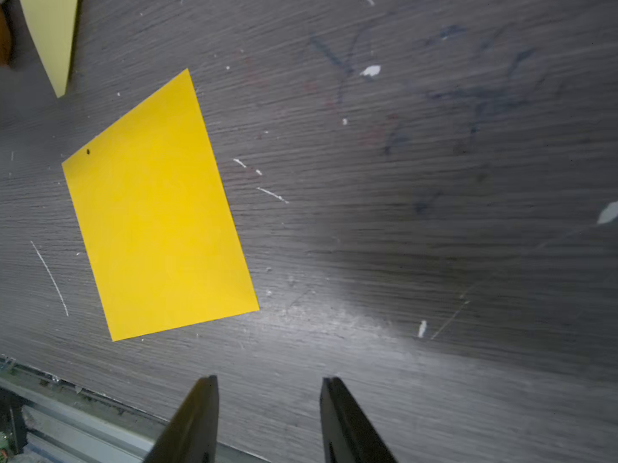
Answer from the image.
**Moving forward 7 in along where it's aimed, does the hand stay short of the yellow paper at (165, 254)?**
no

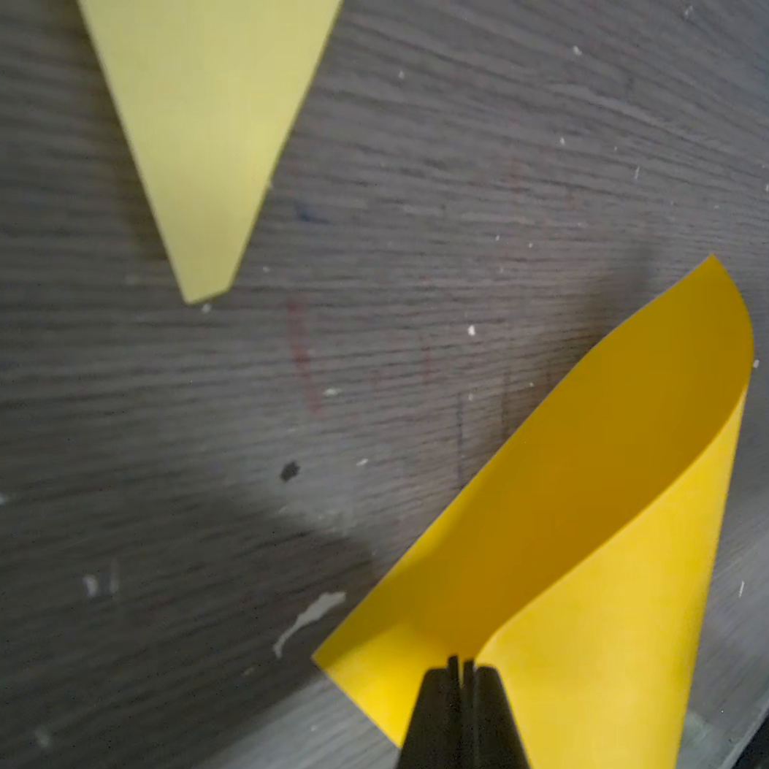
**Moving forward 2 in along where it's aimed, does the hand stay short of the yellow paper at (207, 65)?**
no

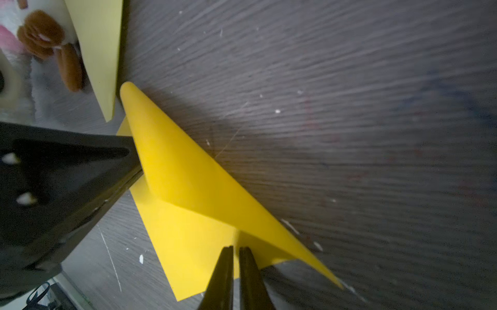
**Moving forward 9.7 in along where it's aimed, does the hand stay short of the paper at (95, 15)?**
no

